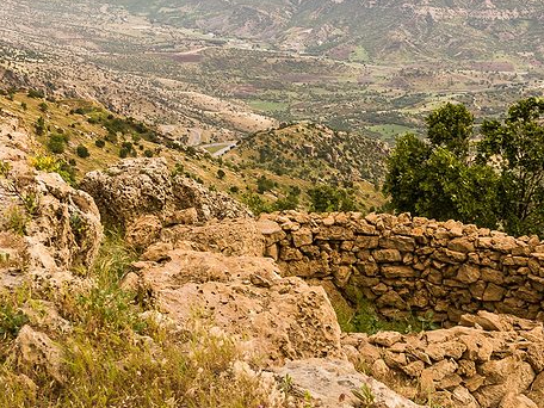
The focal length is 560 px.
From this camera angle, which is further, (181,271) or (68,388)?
(181,271)

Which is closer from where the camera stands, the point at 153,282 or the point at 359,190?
the point at 153,282

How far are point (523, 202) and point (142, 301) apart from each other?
75.6 ft

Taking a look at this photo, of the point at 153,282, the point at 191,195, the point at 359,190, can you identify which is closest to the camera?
the point at 153,282

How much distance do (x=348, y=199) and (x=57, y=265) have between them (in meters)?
36.0

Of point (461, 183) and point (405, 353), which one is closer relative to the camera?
point (405, 353)

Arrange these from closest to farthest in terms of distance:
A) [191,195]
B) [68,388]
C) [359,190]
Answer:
1. [68,388]
2. [191,195]
3. [359,190]

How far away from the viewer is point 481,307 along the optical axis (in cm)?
1385

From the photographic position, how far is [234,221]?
13421 mm

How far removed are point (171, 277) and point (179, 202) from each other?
14.7ft

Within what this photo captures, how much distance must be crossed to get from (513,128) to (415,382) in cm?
2081

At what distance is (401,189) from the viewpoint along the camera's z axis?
1139 inches

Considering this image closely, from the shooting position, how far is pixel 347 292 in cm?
1471

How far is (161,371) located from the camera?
4.89 m

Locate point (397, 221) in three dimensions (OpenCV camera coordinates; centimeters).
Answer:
(321, 44, 1473)

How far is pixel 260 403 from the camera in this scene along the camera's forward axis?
479cm

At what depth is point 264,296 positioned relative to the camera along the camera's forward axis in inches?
356

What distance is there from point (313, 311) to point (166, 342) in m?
3.70

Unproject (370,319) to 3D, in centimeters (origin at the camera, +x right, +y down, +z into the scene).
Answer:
(237, 281, 1394)

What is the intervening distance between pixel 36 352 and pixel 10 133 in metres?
7.33

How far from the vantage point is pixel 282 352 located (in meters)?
7.77

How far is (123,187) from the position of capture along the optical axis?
13067 millimetres

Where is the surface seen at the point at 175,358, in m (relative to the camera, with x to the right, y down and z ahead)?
(-0.89, 1.41, 5.10)
